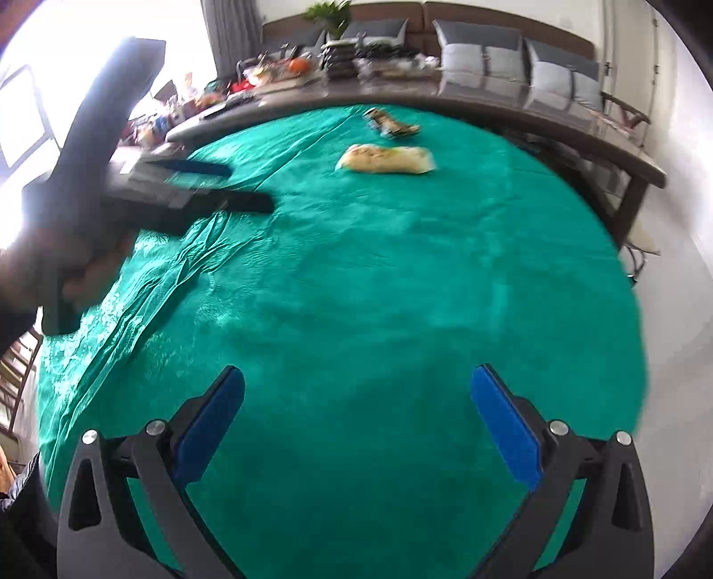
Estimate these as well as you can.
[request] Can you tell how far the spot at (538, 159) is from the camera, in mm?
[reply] 631 millimeters
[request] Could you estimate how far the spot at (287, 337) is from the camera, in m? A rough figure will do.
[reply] 0.15 meters
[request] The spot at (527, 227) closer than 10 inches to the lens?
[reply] Yes
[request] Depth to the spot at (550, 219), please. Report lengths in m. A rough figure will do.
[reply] 0.19 meters
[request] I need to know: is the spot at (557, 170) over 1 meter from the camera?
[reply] No
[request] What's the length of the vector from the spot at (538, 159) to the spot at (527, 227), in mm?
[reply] 716 millimeters
